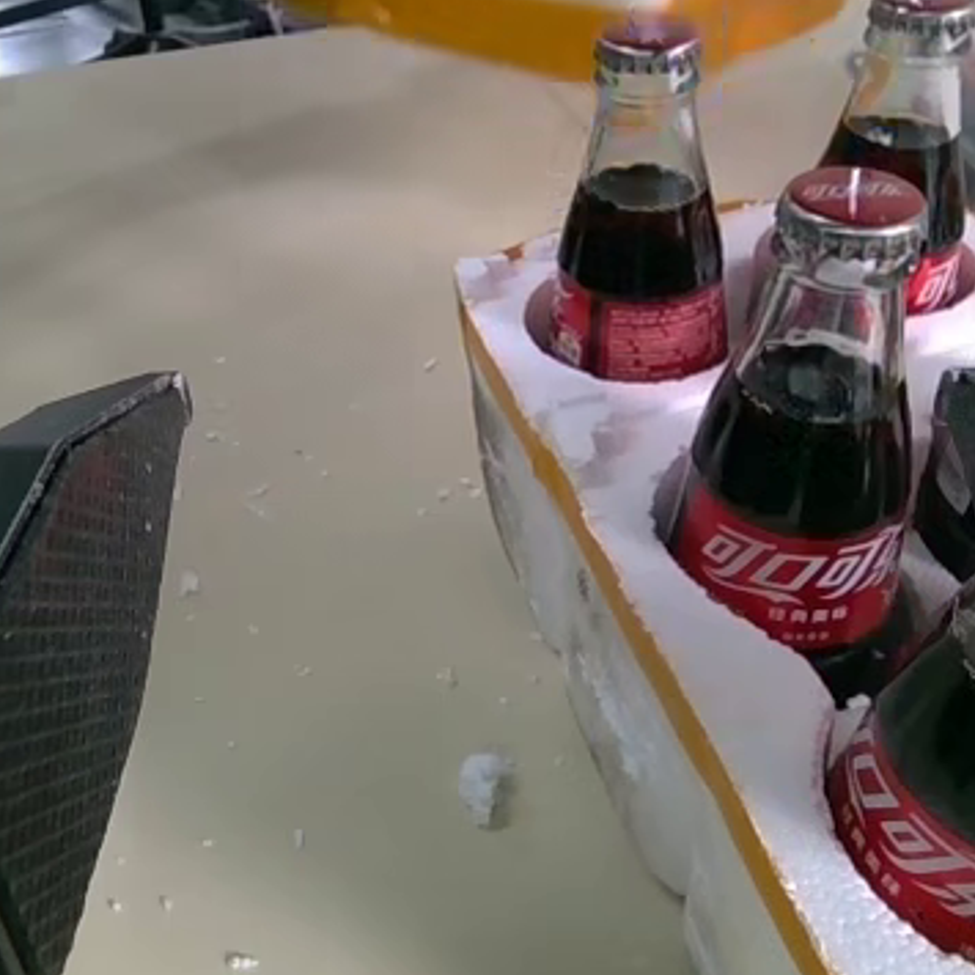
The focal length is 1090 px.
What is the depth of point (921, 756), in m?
0.18
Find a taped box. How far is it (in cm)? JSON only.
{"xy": [709, 723], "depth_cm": 21.6}
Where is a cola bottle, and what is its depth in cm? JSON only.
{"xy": [638, 317], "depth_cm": 30.3}
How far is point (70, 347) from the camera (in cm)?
48.6
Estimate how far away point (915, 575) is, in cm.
27.7
